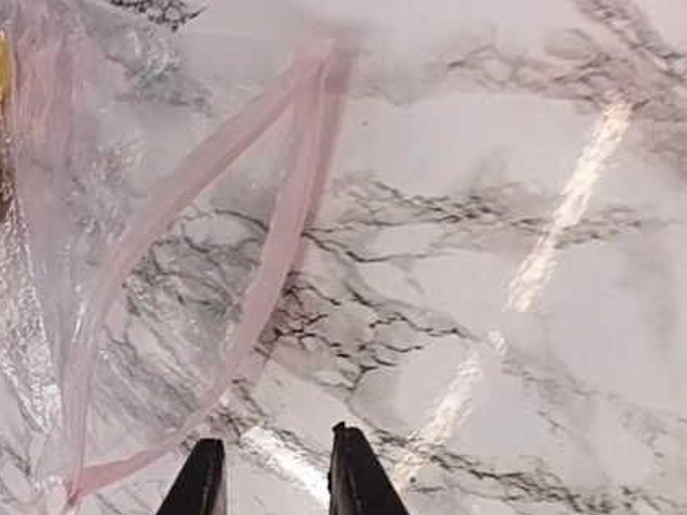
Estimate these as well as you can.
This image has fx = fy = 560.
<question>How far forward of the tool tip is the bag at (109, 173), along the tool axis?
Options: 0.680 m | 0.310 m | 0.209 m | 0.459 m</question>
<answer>0.209 m</answer>
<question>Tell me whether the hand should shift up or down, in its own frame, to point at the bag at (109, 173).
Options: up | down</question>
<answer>down</answer>
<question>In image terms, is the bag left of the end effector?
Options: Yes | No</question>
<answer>Yes</answer>
